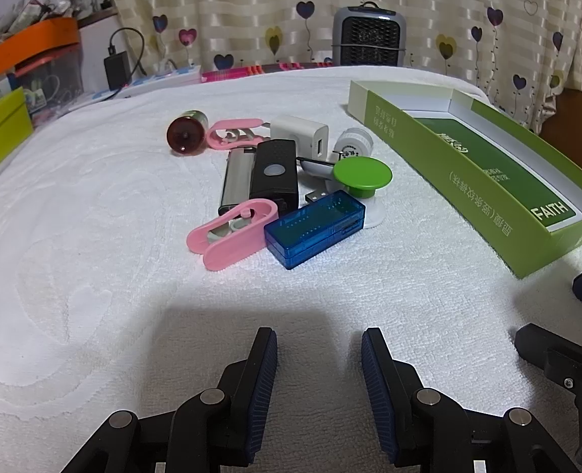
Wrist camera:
From where the picture was taken, the spot at pixel column 378, row 376 is about 0.09 meters away.
The z-distance from the camera to the spot at pixel column 458, row 106 is 0.31 meters.
Seen from the camera, the spot at pixel column 303, row 77 lies at a depth of 0.40 meters.
Relative to the camera, the spot at pixel column 384, row 2 sits at a depth of 0.61 meters.
The estimated distance from the spot at pixel column 375, row 297 to the spot at pixel column 542, row 212 is 0.17 meters.
As the crow flies, the spot at pixel column 378, row 376 to the spot at pixel column 458, row 106 is 0.35 meters.
Straight-line distance, the spot at pixel column 384, row 2 to the spot at pixel column 303, row 77: 0.49 meters.
